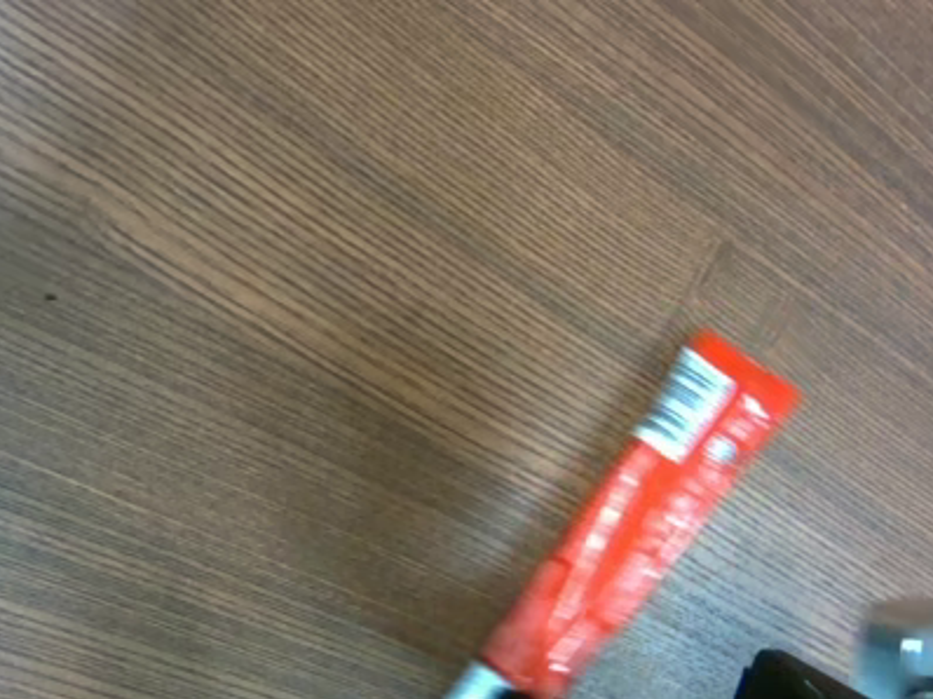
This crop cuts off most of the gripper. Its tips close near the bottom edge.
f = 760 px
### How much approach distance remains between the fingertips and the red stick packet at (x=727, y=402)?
Estimated 15.1 cm.

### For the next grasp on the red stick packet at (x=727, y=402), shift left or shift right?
That's right.

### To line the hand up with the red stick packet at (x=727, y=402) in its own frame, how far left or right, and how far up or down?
You'd move 11.7 cm to the right and 2.9 cm down.

